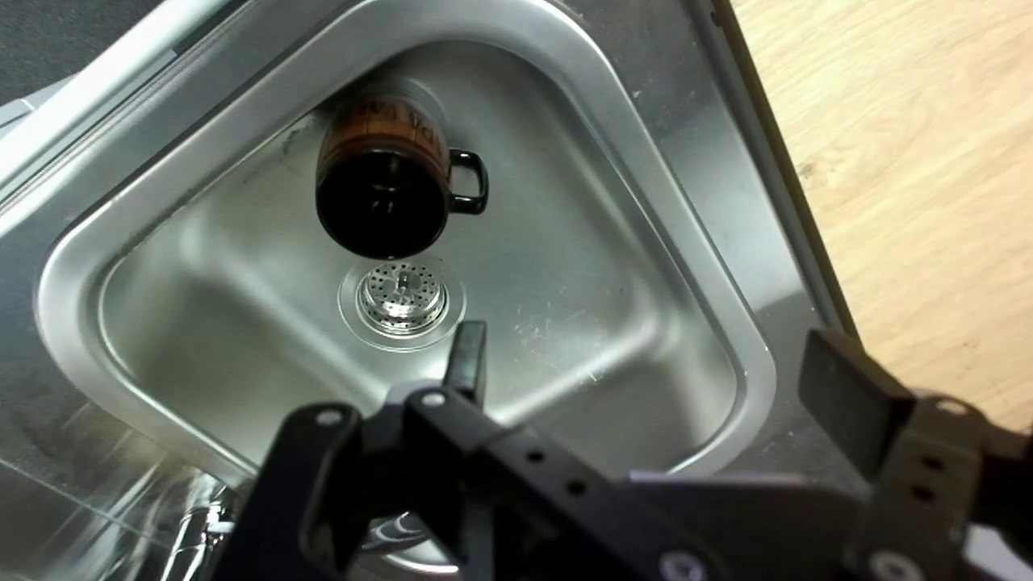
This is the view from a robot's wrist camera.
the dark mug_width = 10.1 cm
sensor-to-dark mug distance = 40.1 cm
